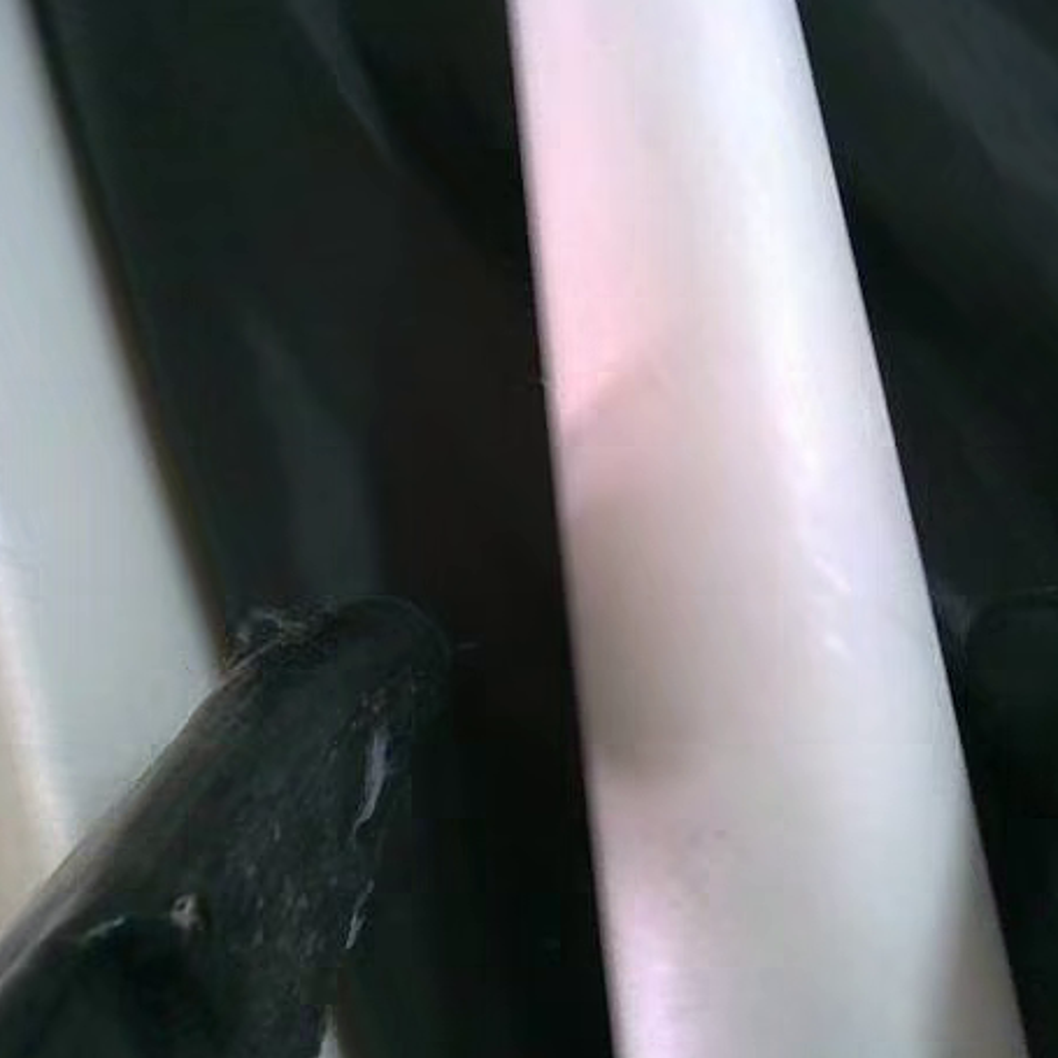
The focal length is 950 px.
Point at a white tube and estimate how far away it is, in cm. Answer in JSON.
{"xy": [808, 963], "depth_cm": 6.9}
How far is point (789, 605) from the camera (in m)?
0.077
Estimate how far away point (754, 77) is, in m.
0.091
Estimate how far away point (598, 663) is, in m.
0.082
